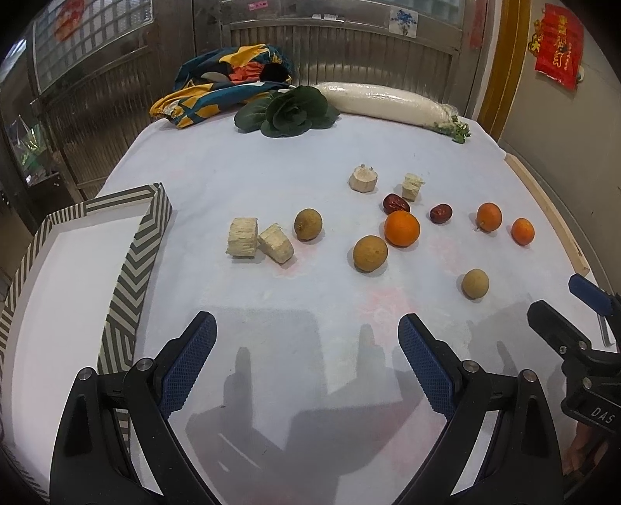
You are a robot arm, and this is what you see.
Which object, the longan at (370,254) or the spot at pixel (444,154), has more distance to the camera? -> The spot at pixel (444,154)
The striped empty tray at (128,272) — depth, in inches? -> 5.5 inches
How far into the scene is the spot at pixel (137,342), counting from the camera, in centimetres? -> 13.7 centimetres
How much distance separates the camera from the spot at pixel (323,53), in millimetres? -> 454 millimetres
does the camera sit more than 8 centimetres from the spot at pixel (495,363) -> Yes
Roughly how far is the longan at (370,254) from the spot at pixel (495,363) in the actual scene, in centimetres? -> 14.2 centimetres
